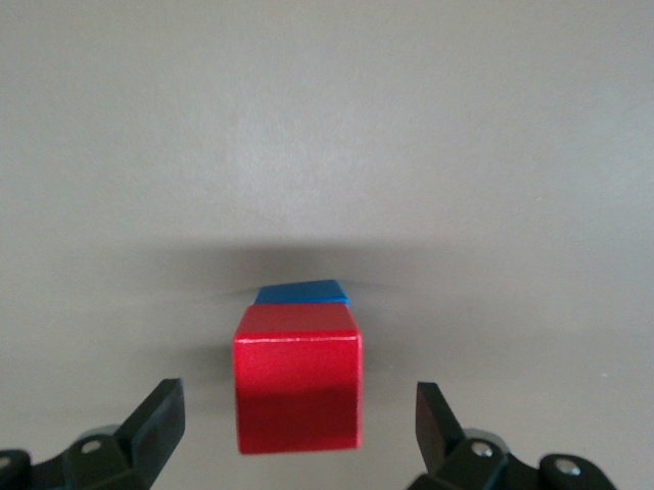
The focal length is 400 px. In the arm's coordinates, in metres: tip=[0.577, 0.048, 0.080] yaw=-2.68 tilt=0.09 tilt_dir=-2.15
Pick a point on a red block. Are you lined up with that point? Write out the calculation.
Red block: at (297, 388)
Spot straight below the gripper: (303, 390)
Error right in the picture ≈ -0.002 m
Error up in the picture ≈ 0.007 m
Picture right, in the arm's axes = (cos(yaw), sin(yaw)) = (cos(-2.68), sin(-2.68)) = (-0.895, -0.445)
Picture up, in the arm's axes = (-sin(yaw), cos(yaw)) = (0.445, -0.895)
Move = error right * picture right + error up * picture up = -0.002 * (-0.895, -0.445) + 0.007 * (0.445, -0.895) = (0.005, -0.005) m
Goal = tip + move = (0.577, 0.048) + (0.005, -0.005) = (0.582, 0.043) m
Length of the move = sqrt(0.005^2 + (-0.005)^2) = 0.007 m
Lined up (within 0.02 m)? 0.007 < 0.02, so yes
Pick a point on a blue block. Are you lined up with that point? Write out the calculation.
Blue block: at (301, 294)
Spot straight below the gripper: (303, 390)
Error right in the picture ≈ 0.001 m
Error up in the picture ≈ 0.031 m
Picture right, in the arm's axes = (cos(yaw), sin(yaw)) = (cos(-2.68), sin(-2.68)) = (-0.895, -0.445)
Picture up, in the arm's axes = (-sin(yaw), cos(yaw)) = (0.445, -0.895)
Move = error right * picture right + error up * picture up = 0.001 * (-0.895, -0.445) + 0.031 * (0.445, -0.895) = (0.013, -0.028) m
Goal = tip + move = (0.577, 0.048) + (0.013, -0.028) = (0.590, 0.020) m
Length of the move = sqrt(0.013^2 + (-0.028)^2) = 0.031 m
Lined up (within 0.02 m)? 0.031 >= 0.02, so no
